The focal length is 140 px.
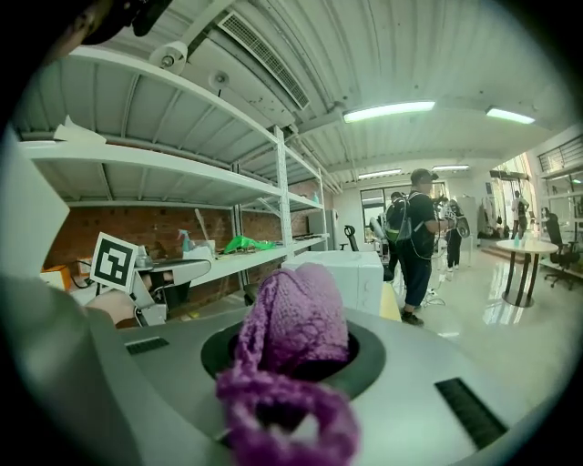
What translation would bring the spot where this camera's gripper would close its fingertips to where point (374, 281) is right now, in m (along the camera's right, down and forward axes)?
(0.313, 0.128, 0.358)

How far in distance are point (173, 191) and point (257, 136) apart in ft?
2.26

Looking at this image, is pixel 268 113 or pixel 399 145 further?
pixel 399 145

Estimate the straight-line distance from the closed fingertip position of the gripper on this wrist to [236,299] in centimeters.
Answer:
121.7

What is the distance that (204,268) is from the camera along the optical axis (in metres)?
0.22

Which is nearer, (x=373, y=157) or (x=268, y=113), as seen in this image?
(x=268, y=113)

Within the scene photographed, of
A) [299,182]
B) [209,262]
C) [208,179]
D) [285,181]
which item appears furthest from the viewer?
[299,182]

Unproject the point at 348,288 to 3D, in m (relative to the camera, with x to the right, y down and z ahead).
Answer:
(0.220, 0.220, 0.518)

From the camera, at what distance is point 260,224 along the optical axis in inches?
67.82

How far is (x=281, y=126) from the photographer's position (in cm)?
155.8

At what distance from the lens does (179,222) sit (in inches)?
35.22

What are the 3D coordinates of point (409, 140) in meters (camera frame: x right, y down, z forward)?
(2.549, -2.078, 2.153)

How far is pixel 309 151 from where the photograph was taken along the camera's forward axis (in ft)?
7.39

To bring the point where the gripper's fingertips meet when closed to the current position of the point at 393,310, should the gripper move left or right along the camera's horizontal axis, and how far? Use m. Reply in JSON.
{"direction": "right", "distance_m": 0.468}

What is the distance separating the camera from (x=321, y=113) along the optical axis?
1.71 metres

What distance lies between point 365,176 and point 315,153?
1671 millimetres

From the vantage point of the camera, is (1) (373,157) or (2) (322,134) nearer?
(2) (322,134)

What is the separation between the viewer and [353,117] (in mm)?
1338

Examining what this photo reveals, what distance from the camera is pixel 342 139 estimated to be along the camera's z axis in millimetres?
2441

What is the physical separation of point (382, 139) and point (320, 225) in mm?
2343

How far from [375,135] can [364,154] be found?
31.45 inches

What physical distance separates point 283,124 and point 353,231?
178.1cm

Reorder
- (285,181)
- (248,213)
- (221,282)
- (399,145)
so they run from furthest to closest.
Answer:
(399,145) → (248,213) → (221,282) → (285,181)

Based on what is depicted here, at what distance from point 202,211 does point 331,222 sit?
225.3cm

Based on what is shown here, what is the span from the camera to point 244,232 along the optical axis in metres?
1.49

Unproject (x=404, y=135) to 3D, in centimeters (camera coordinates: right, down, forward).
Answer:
(228.3, -205.0, 200.6)

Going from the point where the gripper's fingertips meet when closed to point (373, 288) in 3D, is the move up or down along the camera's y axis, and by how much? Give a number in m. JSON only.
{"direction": "down", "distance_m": 0.156}
